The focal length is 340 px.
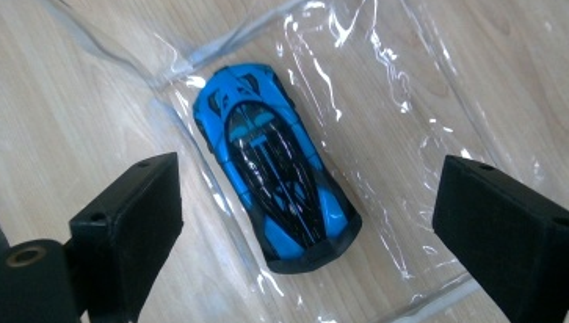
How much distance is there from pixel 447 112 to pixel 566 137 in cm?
8.7

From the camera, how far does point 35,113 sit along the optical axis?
26.2cm

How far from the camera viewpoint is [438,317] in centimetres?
24.9

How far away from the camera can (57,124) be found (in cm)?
26.2

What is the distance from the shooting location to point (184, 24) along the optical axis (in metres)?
0.262

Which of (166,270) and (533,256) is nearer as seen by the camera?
(533,256)

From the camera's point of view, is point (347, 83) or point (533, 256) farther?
point (347, 83)

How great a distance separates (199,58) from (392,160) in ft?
0.542

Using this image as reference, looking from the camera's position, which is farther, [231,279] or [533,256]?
[231,279]

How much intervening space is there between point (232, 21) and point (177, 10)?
4.5cm

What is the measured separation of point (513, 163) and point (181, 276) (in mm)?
259

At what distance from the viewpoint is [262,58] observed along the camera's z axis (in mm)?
259

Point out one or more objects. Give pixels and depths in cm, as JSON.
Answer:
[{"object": "blue toy car", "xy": [275, 198], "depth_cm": 22.7}]

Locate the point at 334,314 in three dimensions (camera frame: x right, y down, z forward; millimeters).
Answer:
(37, 112, 251)

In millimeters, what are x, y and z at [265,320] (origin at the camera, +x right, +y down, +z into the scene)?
(-14, 118, 253)

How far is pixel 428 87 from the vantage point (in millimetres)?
255

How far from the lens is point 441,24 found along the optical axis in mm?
257

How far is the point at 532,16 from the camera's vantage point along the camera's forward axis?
25.5 centimetres
